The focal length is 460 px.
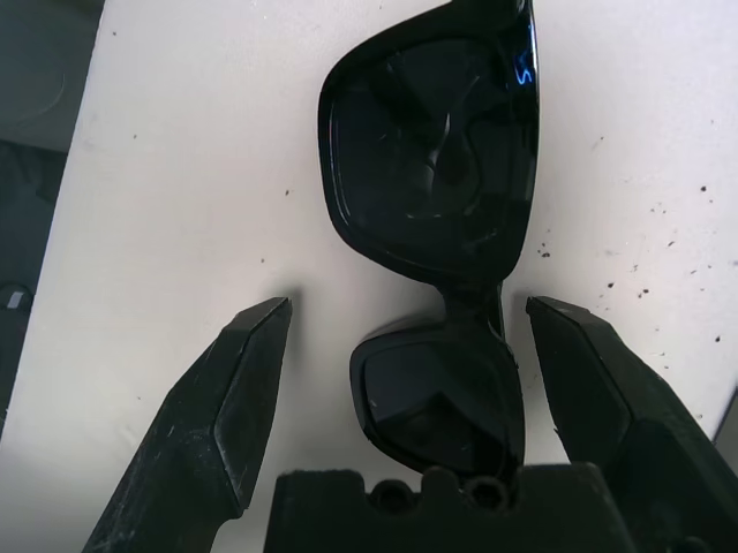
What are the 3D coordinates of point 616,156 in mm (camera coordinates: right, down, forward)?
(65, -31, 117)

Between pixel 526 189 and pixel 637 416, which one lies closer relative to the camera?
pixel 637 416

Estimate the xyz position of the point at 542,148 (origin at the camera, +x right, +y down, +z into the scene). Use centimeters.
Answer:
(4.5, -3.3, 11.6)

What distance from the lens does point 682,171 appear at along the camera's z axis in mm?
118

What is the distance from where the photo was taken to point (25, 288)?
133 mm

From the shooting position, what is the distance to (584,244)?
127 mm

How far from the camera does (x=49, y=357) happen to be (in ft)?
0.47

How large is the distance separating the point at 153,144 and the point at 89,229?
0.03 metres

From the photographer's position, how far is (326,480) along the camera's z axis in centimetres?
6.2

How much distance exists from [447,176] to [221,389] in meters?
0.07

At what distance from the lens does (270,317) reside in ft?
0.36

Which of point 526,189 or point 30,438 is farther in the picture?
point 30,438

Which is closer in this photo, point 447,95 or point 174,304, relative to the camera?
point 447,95

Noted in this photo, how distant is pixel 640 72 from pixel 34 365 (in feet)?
0.64

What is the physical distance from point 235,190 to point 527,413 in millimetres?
117

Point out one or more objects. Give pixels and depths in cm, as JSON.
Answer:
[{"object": "black sunglasses", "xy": [444, 172], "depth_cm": 11.0}]

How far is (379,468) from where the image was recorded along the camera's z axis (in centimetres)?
16.3

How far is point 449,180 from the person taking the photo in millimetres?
111
